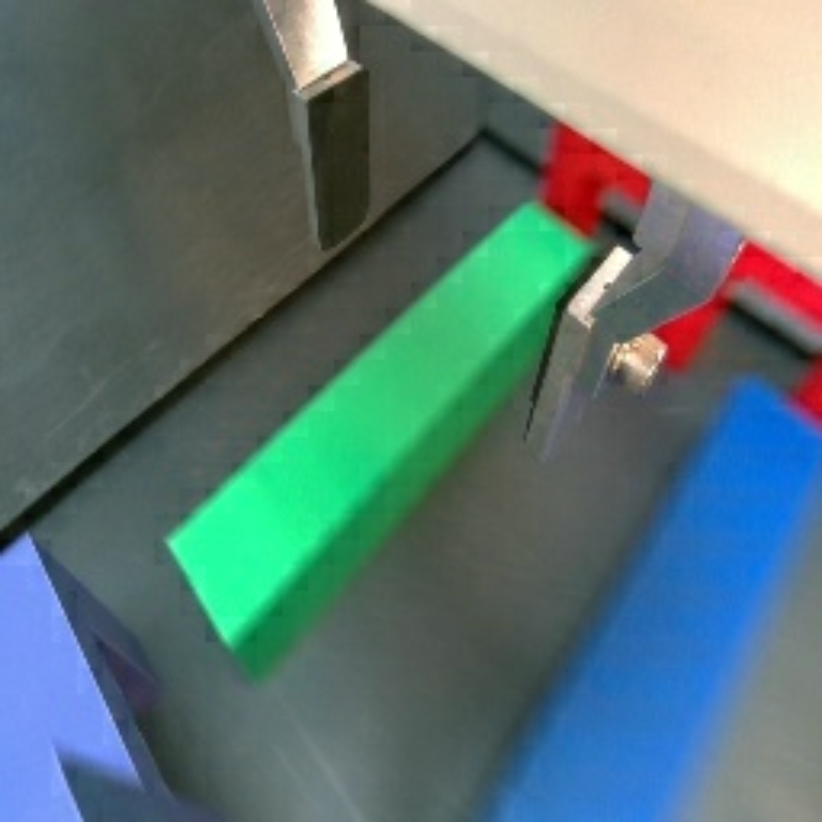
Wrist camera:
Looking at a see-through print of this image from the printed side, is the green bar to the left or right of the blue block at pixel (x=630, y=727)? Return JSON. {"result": "left"}
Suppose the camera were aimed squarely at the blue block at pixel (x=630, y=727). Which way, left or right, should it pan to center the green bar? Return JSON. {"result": "left"}
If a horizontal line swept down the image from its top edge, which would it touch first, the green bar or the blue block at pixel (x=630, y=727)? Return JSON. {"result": "the green bar"}
